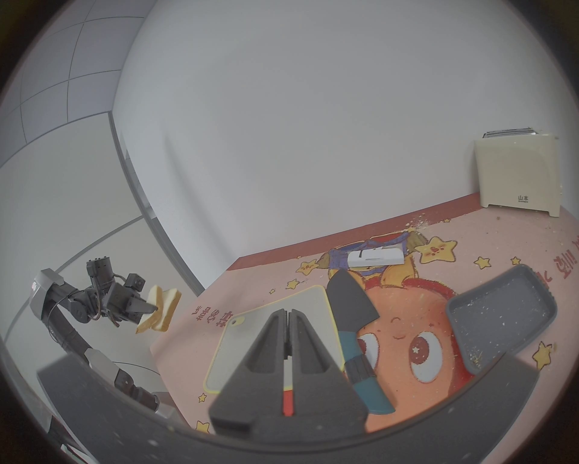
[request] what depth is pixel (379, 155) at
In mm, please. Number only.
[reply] 355
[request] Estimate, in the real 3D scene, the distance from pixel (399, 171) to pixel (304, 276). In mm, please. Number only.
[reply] 380
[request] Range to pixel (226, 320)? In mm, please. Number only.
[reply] 357
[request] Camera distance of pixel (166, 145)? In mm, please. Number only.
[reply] 675
